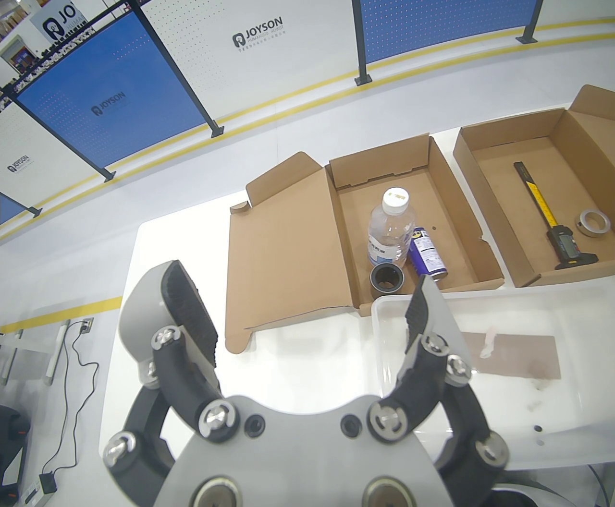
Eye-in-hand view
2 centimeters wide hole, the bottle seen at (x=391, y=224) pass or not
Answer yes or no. no
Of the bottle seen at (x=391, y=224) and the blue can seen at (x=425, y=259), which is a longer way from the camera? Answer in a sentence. Given the bottle seen at (x=391, y=224) and the blue can seen at (x=425, y=259), the farther one from the lens is the blue can.
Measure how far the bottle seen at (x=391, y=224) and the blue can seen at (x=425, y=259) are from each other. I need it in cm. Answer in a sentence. The actual distance between the bottle seen at (x=391, y=224) and the blue can seen at (x=425, y=259) is close to 12.1 centimeters.
